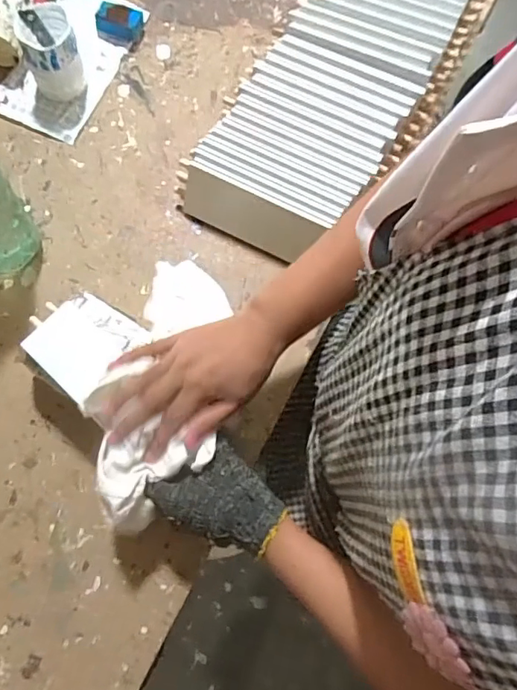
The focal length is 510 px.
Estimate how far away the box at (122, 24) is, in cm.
66.3
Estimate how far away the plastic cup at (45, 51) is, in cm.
61.3
